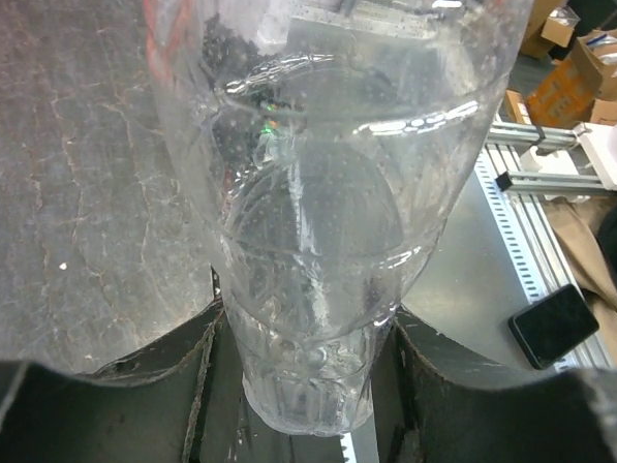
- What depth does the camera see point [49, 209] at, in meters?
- Approximately 0.438 m.
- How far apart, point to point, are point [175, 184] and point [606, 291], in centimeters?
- Approximately 70.7 cm.
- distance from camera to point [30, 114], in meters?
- Approximately 0.480 m.
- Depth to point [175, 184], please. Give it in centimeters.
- Approximately 50.2 cm.
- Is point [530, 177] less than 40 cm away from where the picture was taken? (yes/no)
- No.
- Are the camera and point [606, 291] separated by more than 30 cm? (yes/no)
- Yes.
